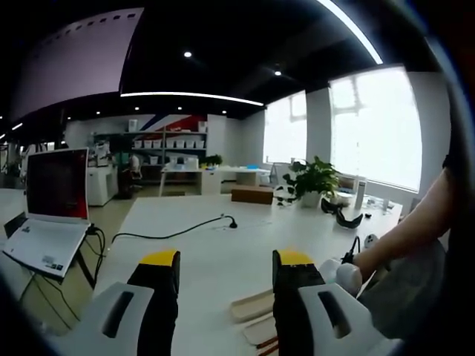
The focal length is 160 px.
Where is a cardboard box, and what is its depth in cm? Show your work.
Location: (241, 193)
Endpoints: (231, 193), (273, 196)
Size in pixels = sqrt((273 - 231)^2 + (196 - 193)^2) = 42 px
Real size: about 30.9 cm
Distance = focal length * real size / size in pixels = 160 * 30.9 / 42 = 117.7 cm
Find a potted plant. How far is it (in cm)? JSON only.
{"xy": [315, 179], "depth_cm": 103.2}
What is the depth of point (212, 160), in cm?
406.7
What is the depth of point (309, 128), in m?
3.509
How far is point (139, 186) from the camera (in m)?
4.977
